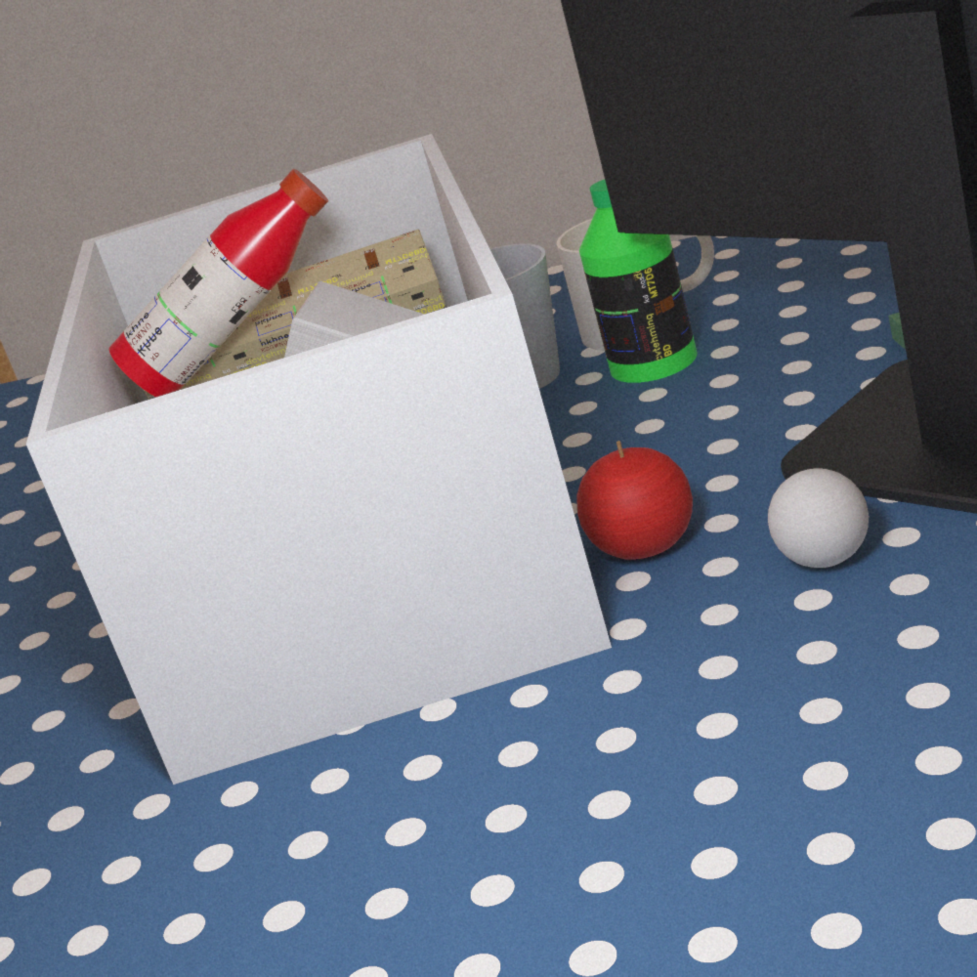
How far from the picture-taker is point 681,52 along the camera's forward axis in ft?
3.508

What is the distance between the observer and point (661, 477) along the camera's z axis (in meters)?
1.015

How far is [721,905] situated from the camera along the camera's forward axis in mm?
755

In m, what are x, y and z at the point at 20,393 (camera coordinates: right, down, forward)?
(-0.458, -0.093, 1.663)

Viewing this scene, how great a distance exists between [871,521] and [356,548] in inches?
12.38

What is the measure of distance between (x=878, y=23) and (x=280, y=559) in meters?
0.438

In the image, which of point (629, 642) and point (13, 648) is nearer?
point (629, 642)

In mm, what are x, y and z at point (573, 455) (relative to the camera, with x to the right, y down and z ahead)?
(60, -23, 1203)

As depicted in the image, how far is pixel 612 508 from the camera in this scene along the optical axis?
1012mm

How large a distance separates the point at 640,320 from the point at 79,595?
1.490 ft

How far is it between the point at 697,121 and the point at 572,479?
0.254m

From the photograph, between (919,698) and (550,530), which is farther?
(550,530)

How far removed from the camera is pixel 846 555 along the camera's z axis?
37.87 inches

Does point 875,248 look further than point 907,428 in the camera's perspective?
Yes

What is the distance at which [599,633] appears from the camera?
3.156ft

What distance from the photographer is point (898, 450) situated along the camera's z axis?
1060mm

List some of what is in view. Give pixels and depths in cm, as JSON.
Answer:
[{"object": "ball", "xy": [818, 518], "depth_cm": 94.8}]

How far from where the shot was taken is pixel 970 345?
998mm
